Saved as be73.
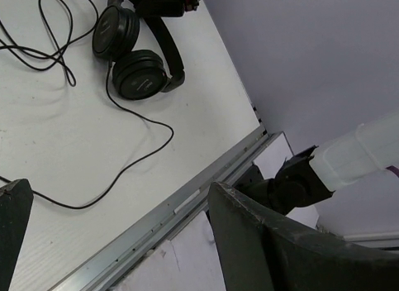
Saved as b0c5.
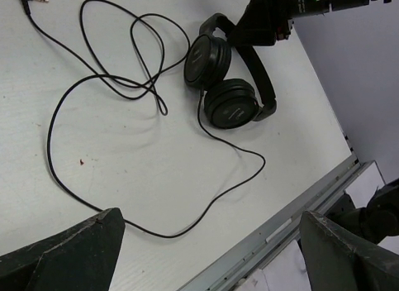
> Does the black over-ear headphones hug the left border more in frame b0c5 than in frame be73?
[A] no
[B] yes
A
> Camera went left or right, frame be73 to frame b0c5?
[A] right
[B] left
B
